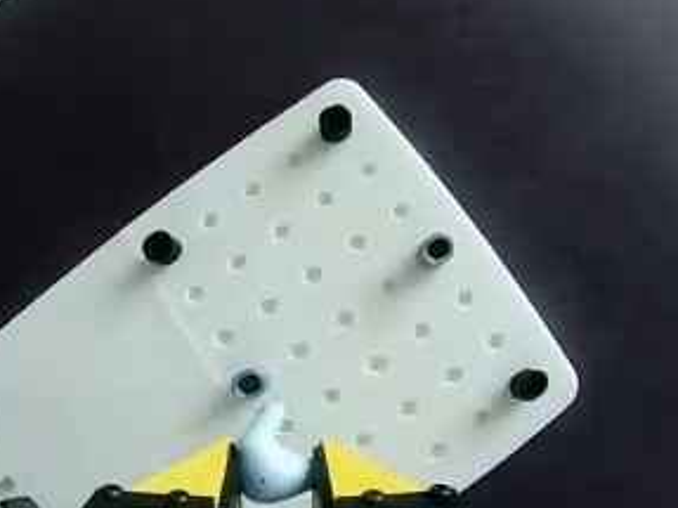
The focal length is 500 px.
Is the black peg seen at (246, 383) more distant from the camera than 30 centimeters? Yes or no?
no
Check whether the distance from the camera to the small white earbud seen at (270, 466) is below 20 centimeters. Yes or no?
yes
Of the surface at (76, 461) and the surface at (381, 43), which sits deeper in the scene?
That would be the surface at (381, 43).
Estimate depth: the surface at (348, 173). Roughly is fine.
The surface at (348, 173) sits about 19 centimeters away.
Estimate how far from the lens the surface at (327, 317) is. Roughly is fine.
Looks like 18 centimeters.
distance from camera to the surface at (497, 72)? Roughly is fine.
Close to 20 centimeters.
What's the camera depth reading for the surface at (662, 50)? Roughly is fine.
Estimated at 21 centimeters.
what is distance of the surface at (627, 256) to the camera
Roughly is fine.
About 19 centimeters.
